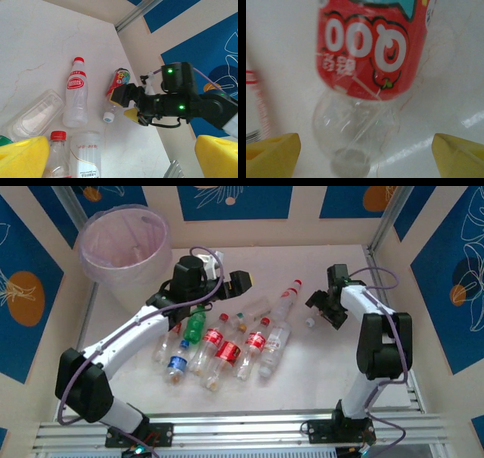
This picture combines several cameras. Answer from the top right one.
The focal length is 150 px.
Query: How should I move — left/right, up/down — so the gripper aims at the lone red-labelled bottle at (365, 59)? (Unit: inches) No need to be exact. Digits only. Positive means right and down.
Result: (0, -2)
